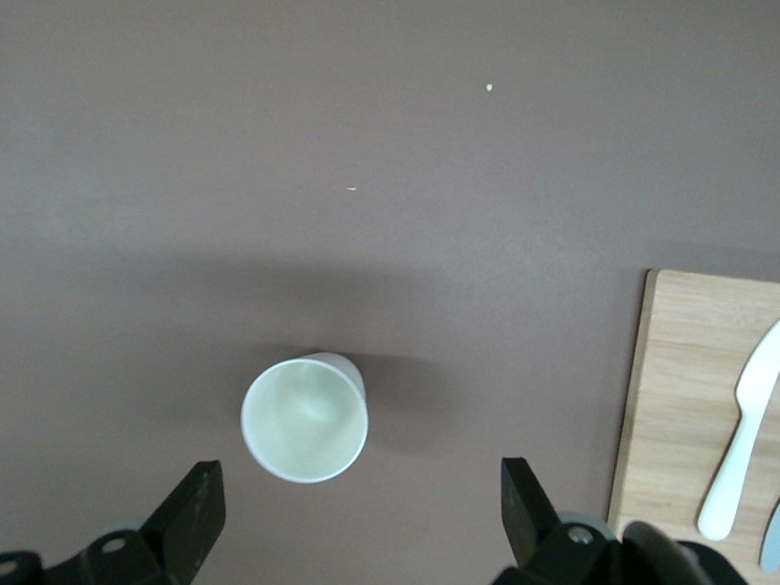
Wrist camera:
- How far past the fingertips, in the pointing direction, is the white utensil seen at 740,441?
- about 162 mm
- On which side, left or right, of the fingers is the white utensil seen at 740,441?
- right
